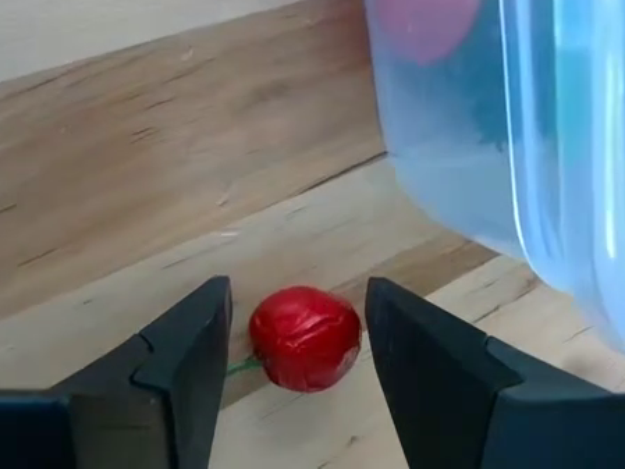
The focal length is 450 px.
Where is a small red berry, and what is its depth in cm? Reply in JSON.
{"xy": [304, 336], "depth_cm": 10.3}
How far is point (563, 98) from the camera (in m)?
0.061
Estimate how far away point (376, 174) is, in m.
0.123
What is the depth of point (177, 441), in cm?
6.4
